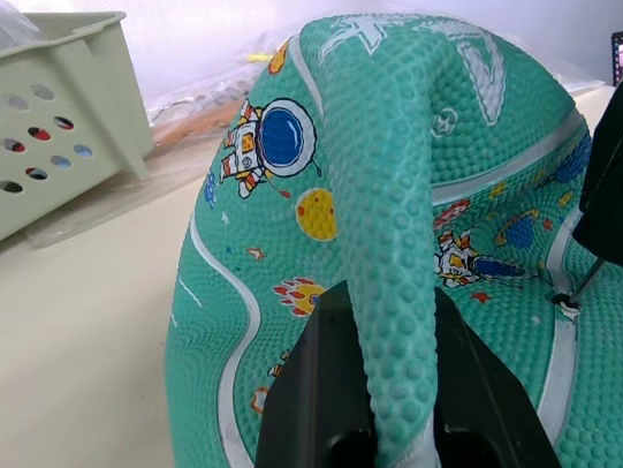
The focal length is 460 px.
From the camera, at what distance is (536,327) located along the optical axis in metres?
0.096

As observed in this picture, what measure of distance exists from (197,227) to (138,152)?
274 millimetres

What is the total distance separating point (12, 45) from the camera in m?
0.327

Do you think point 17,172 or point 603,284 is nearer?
point 603,284

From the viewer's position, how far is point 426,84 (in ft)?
0.237

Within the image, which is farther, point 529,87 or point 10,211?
point 10,211

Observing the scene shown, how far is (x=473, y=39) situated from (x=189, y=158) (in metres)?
0.357

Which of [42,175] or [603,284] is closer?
[603,284]

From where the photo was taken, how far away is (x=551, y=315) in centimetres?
9.9

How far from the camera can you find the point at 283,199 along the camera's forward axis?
0.112m

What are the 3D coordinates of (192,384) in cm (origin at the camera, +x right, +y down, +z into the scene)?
(-3.0, 3.9, 11.8)

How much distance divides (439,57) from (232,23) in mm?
692

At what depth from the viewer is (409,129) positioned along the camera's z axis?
0.065 m

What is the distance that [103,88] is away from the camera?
0.333m

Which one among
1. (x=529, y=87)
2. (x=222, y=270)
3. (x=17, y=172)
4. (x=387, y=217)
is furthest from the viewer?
(x=17, y=172)

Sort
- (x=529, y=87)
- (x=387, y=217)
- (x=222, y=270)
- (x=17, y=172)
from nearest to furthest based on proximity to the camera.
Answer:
(x=387, y=217) < (x=529, y=87) < (x=222, y=270) < (x=17, y=172)

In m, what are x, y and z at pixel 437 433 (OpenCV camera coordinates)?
(0.016, 0.025, 0.056)

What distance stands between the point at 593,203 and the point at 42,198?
327 mm

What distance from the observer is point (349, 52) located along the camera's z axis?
75 mm

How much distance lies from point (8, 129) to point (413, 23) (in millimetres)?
293

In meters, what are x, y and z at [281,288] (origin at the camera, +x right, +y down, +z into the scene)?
(-0.008, 0.014, 0.119)

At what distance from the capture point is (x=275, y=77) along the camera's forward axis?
103mm
